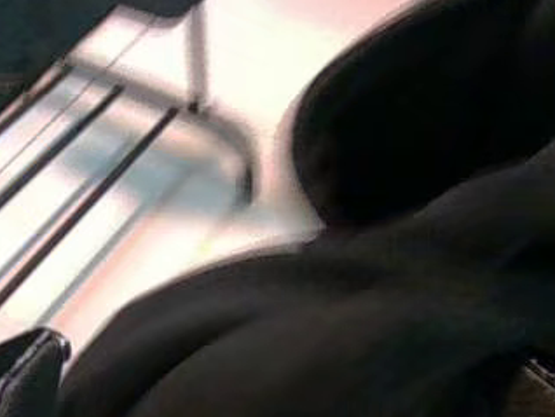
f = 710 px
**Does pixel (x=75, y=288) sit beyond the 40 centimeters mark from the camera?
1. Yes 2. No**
1. Yes

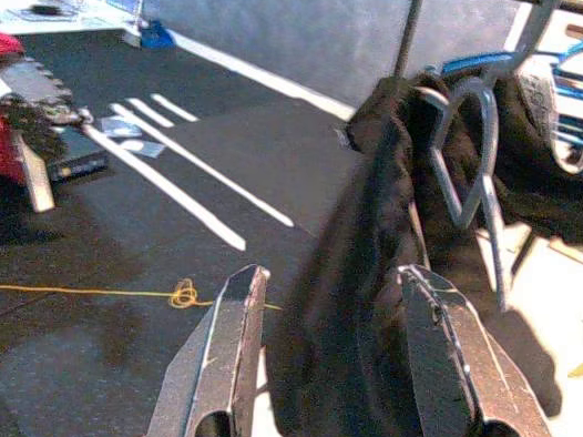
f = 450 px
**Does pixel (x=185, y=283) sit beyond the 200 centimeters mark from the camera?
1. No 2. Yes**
1. No

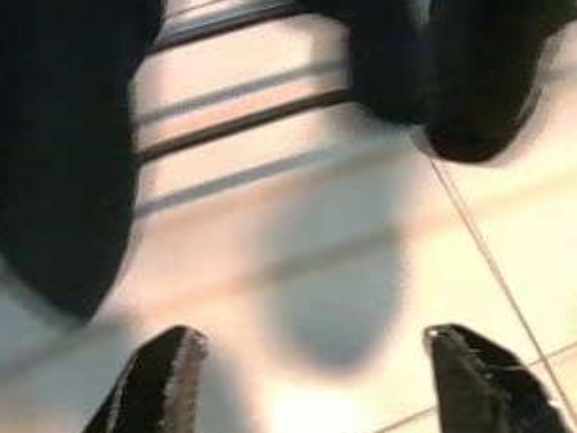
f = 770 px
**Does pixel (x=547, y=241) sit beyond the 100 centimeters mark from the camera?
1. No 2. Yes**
1. No

